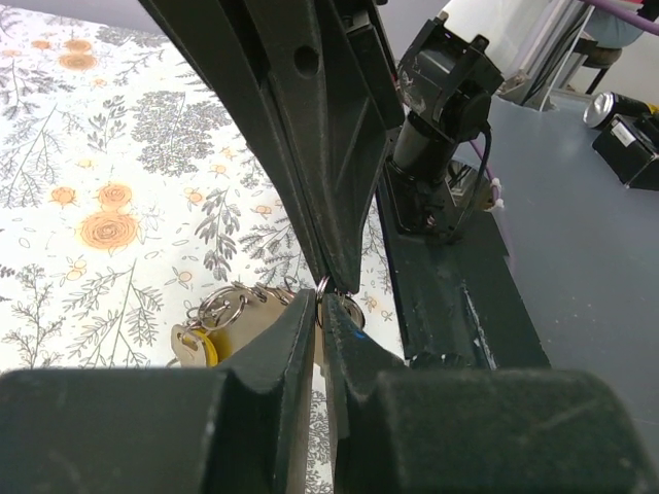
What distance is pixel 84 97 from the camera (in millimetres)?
429

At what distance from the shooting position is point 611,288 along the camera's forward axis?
1.315 ft

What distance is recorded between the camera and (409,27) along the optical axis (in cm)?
62.2

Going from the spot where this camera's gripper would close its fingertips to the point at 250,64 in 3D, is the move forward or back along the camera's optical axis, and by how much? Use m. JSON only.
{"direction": "back", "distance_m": 0.018}

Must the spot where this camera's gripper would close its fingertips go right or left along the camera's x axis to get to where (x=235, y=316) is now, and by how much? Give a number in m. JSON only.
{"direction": "left", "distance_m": 0.045}

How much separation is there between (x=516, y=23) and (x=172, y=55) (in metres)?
0.413

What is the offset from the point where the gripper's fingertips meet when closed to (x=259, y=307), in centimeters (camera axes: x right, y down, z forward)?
(-3.2, 1.3, 7.2)

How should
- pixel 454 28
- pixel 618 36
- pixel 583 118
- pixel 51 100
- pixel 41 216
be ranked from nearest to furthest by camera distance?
pixel 41 216 < pixel 454 28 < pixel 51 100 < pixel 583 118 < pixel 618 36

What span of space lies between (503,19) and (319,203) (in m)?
0.290

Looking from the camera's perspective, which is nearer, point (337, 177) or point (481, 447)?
point (481, 447)

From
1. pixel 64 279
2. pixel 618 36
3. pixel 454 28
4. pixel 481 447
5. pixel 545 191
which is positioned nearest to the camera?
pixel 481 447

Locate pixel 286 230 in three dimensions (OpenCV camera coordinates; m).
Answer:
(-0.031, -0.018, 0.361)

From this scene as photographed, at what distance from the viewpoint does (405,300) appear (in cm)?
33.9

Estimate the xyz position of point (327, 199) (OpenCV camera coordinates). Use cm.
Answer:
(0.2, -1.8, 13.9)

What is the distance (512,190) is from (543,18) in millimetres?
317

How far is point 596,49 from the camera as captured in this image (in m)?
1.311

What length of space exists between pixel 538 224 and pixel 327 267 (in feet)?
1.263

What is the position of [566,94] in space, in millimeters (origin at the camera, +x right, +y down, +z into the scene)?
(439, -280, 715)

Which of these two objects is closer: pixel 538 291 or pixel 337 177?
pixel 337 177

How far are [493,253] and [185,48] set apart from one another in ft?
1.139

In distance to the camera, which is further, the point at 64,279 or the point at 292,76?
the point at 64,279

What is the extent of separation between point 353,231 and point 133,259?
0.718 ft

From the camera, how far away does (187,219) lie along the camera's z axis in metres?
0.346

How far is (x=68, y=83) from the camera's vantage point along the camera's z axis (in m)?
0.439

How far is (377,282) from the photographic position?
0.342 m

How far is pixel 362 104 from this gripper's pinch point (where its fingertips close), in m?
0.080

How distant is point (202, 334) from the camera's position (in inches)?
8.49
